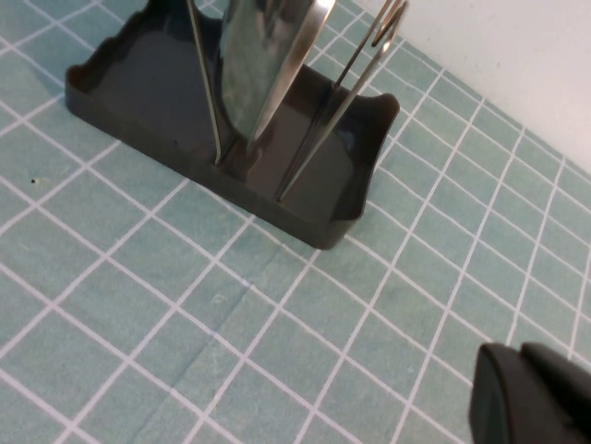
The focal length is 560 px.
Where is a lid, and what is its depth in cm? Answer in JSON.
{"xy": [263, 55], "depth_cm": 25.7}
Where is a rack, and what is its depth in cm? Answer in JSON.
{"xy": [138, 88], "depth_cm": 38.9}
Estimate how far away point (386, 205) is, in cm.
41.9
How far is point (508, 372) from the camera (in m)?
0.10
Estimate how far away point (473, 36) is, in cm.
53.0
